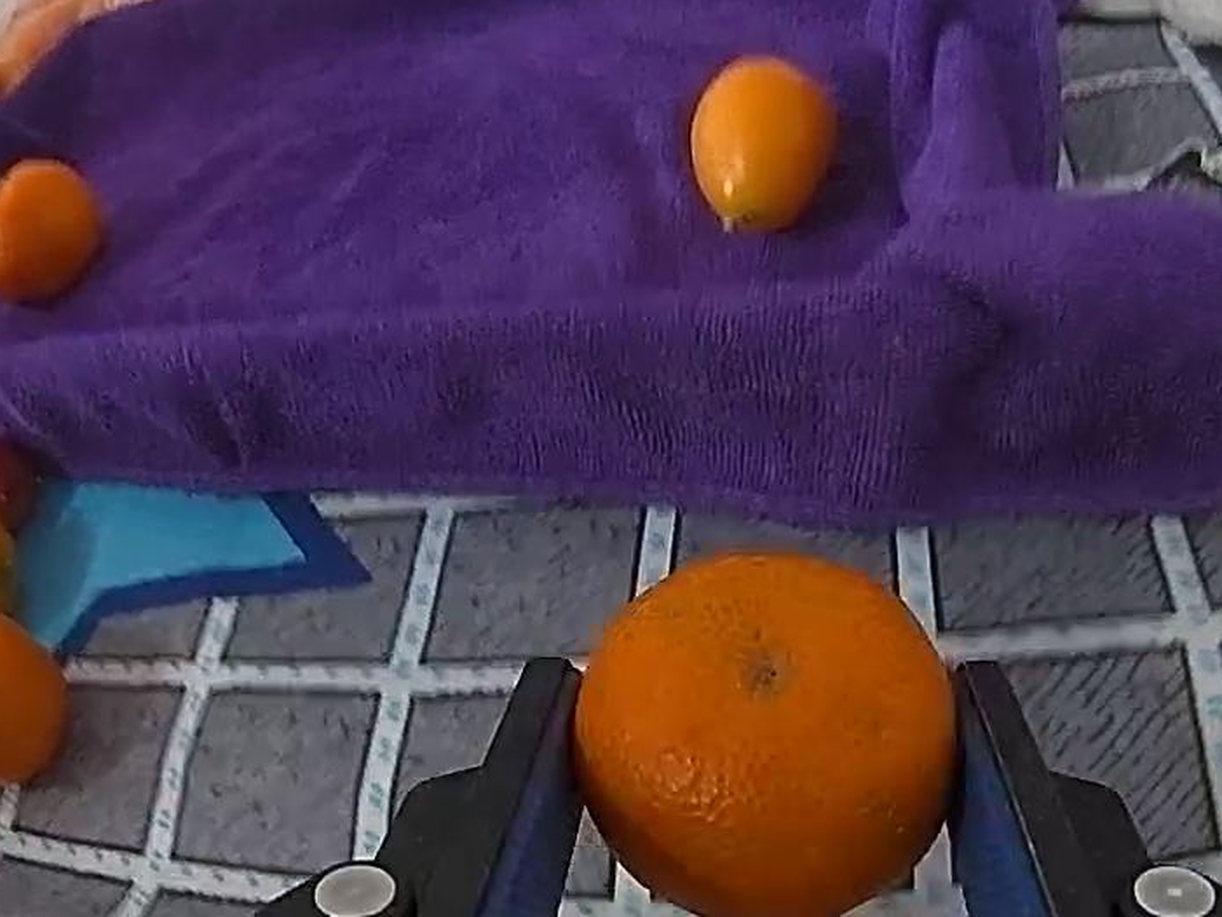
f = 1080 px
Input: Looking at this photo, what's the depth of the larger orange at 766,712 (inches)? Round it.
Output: Roughly 4 in from the viewpoint.
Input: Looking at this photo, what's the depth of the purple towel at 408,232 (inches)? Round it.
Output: Roughly 10 in from the viewpoint.
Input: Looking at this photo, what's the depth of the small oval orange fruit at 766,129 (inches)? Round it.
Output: Roughly 9 in from the viewpoint.
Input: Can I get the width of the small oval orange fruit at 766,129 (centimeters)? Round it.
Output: It measures about 3 cm.
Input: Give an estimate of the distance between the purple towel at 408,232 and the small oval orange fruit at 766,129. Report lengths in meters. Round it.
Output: The distance is about 0.10 m.
